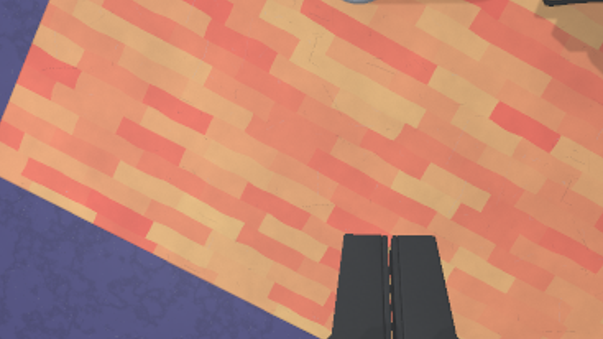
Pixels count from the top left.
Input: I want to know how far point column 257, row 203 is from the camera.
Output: 45.9 cm
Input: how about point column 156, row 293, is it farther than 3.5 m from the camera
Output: no
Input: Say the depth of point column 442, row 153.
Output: 43.4 cm
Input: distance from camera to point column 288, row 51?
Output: 43.2 cm
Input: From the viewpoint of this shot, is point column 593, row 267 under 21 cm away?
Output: no
